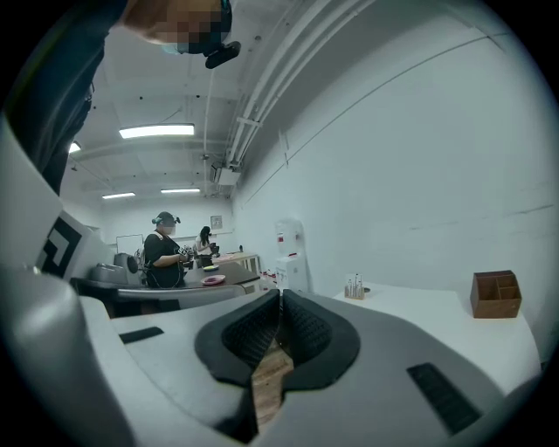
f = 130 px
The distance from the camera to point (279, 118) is 6 feet.
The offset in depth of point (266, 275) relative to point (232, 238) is -11 feet.
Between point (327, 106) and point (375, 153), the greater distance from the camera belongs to point (327, 106).
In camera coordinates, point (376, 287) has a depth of 2 feet.
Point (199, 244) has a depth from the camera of 10 feet.
